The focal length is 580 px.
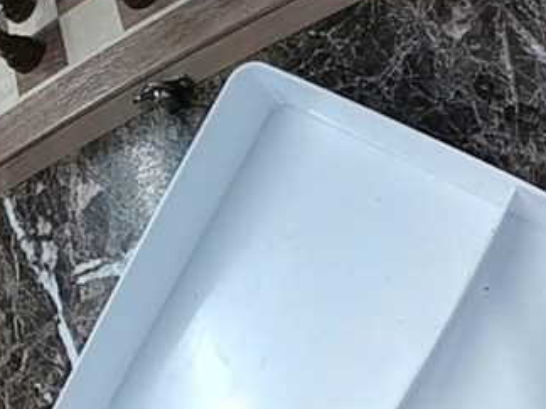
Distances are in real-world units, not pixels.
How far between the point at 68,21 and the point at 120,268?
11.7cm

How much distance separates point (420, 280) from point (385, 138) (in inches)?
2.03

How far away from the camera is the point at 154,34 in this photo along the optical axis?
231 mm

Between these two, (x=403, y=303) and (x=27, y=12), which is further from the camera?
(x=27, y=12)

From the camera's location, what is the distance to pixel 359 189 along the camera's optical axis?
0.694ft

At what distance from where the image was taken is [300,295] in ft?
0.698

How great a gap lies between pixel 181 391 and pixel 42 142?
12.4 centimetres

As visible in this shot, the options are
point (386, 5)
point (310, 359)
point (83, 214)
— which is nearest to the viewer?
point (310, 359)

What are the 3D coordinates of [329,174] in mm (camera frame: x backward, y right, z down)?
(-216, 21, -11)

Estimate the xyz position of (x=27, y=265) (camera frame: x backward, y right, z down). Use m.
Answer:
(-0.258, -0.117, 0.030)

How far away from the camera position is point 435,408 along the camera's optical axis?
0.189 m

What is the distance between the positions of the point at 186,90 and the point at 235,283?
87 mm

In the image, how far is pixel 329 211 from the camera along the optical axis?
0.703ft

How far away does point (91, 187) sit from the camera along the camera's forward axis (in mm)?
255

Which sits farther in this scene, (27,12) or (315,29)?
(27,12)

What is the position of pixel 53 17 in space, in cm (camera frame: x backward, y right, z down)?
(-25.2, -10.5, -8.9)

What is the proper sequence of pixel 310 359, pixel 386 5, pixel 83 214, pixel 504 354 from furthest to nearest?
pixel 83 214 → pixel 386 5 → pixel 310 359 → pixel 504 354

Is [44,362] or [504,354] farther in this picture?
[44,362]

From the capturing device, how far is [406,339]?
19.8 cm

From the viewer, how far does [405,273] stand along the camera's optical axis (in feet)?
0.664

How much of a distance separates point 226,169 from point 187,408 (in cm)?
9.6

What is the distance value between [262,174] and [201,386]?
87 millimetres

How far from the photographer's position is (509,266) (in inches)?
7.48
